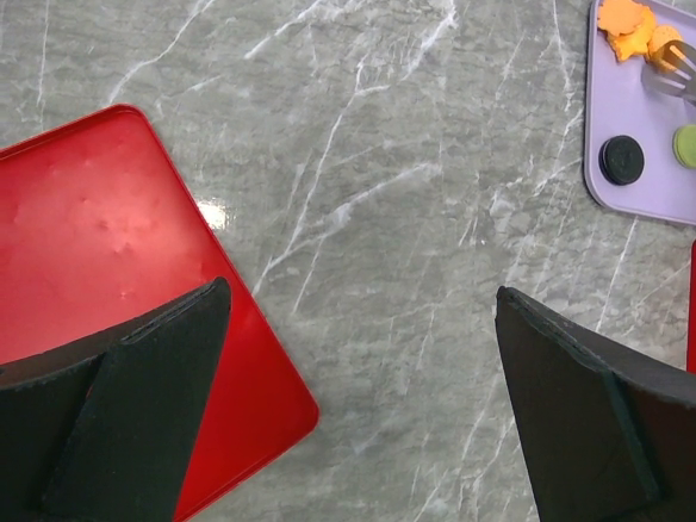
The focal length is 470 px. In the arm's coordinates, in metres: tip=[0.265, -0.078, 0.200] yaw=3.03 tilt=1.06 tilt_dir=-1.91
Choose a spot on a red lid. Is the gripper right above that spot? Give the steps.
Red lid: pixel (107, 236)
Spot straight below the gripper: (274, 297)
Error right in the picture: about -0.106 m
Error up in the picture: about 0.036 m
Picture right, in the arm's axes = (cos(yaw), sin(yaw)) = (cos(3.03), sin(3.03)) = (-0.994, 0.111)
Picture up, in the arm's axes = (-sin(yaw), cos(yaw)) = (-0.111, -0.994)
Move = error right * picture right + error up * picture up = -0.106 * (-0.994, 0.111) + 0.036 * (-0.111, -0.994) = (0.101, -0.048) m
Goal = tip + move = (0.265, -0.078) + (0.101, -0.048) = (0.366, -0.126) m
Length of the move = sqrt(0.101^2 + (-0.048)^2) = 0.112 m
Lined up (within 0.02 m)? 0.112 >= 0.02, so no
